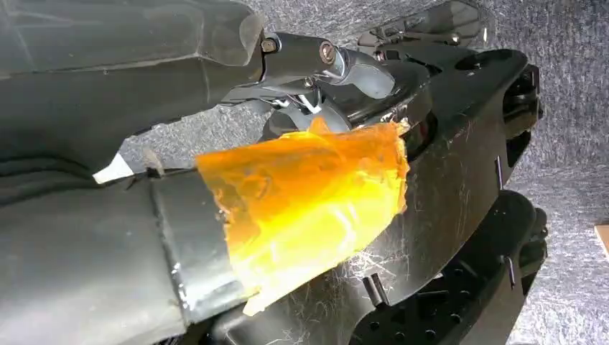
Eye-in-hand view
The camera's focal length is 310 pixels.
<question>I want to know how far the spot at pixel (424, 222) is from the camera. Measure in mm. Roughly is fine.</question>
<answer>189 mm.</answer>
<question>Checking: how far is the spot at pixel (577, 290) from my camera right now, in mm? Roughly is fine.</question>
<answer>816 mm.</answer>
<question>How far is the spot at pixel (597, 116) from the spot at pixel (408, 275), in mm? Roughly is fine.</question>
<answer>628 mm.</answer>
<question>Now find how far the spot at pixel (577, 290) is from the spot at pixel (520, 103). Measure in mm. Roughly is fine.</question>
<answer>873 mm.</answer>
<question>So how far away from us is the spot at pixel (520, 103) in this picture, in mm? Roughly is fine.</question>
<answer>245 mm.</answer>
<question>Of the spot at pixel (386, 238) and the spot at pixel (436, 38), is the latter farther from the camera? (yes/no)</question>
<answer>Yes.</answer>
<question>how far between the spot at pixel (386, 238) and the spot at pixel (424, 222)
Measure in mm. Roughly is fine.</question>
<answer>28 mm.</answer>
